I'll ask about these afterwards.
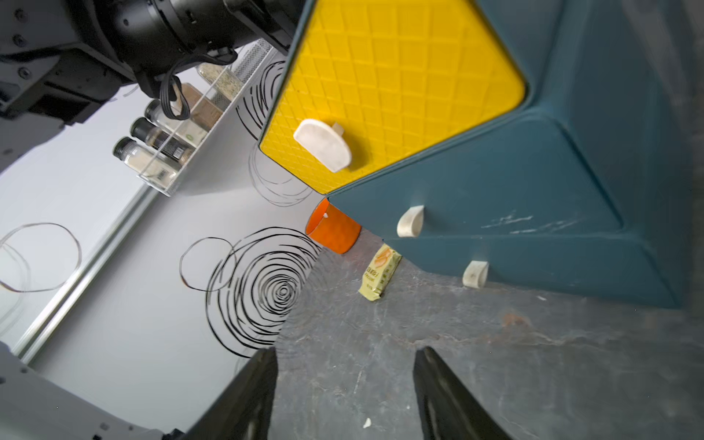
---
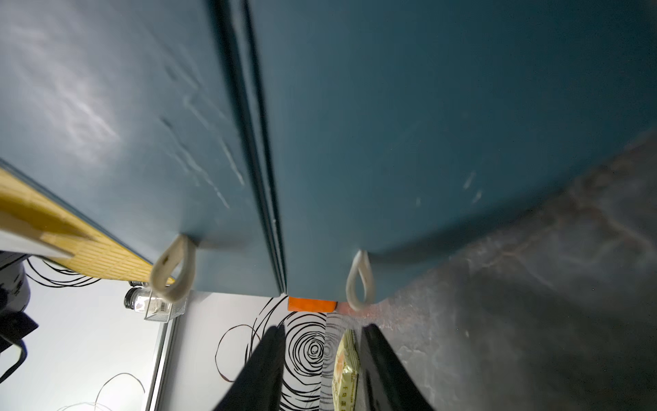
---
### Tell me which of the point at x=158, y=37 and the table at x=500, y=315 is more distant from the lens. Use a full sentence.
Of the point at x=158, y=37 and the table at x=500, y=315, the more distant from the viewpoint is the table at x=500, y=315.

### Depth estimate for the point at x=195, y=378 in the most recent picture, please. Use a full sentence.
The z-distance from the camera to the point at x=195, y=378 in the most recent picture is 560 millimeters.

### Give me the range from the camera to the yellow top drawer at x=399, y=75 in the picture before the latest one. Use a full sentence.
The camera is separated from the yellow top drawer at x=399, y=75 in the picture before the latest one by 89 millimeters.

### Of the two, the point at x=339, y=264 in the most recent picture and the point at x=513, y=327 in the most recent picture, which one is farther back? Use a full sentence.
Between the point at x=339, y=264 in the most recent picture and the point at x=513, y=327 in the most recent picture, the one lying at greater depth is the point at x=339, y=264 in the most recent picture.

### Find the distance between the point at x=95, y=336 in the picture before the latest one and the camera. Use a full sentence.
Measured from the camera, the point at x=95, y=336 in the picture before the latest one is 489 millimeters away.

